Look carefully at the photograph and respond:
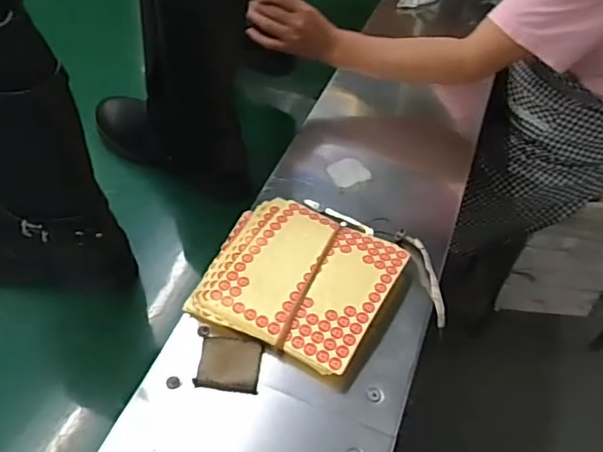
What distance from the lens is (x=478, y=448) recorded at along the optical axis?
5.200 ft

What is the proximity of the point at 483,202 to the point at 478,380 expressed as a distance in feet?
2.52

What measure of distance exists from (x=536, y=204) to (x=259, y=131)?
52.7 centimetres

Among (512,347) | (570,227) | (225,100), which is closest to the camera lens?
(225,100)

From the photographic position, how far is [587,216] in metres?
1.00

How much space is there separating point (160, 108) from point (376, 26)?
519 millimetres

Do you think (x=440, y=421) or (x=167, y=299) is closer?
(x=167, y=299)

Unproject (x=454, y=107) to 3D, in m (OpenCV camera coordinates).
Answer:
(0.311, -0.242, 1.101)

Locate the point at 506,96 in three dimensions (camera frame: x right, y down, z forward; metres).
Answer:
(0.354, -0.223, 0.933)

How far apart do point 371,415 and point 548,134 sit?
0.63 meters

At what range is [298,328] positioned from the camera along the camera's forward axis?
0.54 meters

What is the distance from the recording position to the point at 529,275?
47.88 inches

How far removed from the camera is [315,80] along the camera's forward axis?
83.7 cm

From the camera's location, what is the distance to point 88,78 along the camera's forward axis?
86.6cm

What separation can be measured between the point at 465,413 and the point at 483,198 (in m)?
0.86

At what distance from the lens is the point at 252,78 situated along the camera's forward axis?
87.6cm

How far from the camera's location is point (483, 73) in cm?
74.1

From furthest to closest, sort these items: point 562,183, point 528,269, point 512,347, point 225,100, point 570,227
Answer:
1. point 512,347
2. point 528,269
3. point 570,227
4. point 562,183
5. point 225,100

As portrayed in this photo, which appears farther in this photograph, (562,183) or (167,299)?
(562,183)

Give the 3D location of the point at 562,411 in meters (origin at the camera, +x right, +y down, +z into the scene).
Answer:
(0.770, 0.547, 1.594)

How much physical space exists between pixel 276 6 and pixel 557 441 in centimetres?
152.0

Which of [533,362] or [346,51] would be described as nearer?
[346,51]

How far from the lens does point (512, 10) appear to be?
0.68 m
